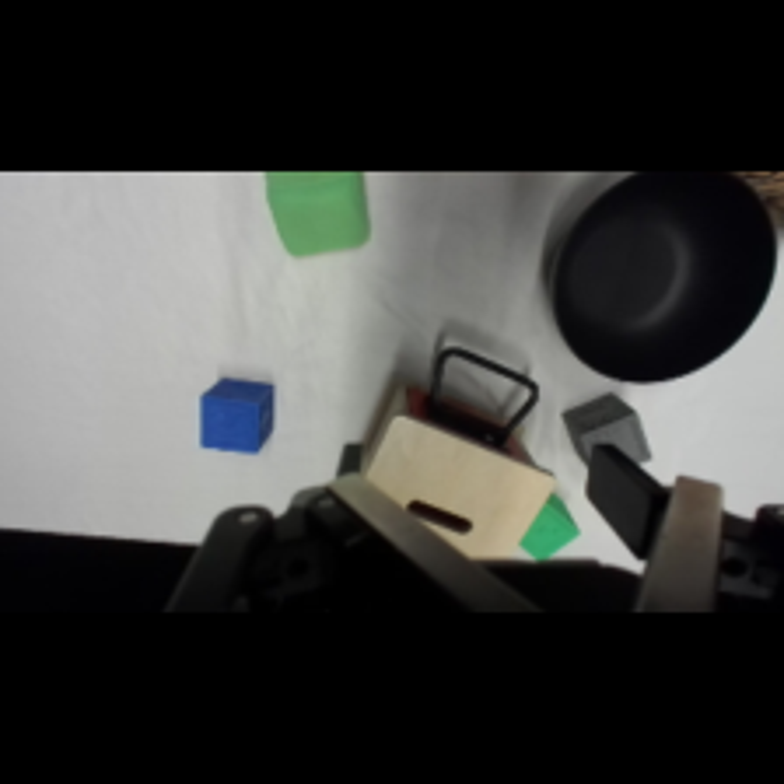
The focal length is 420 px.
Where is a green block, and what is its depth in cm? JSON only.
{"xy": [313, 215], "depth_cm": 35.9}
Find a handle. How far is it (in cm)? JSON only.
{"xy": [439, 411], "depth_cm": 40.2}
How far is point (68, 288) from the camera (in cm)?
42.4
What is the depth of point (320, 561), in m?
0.102
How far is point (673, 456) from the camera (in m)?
0.483
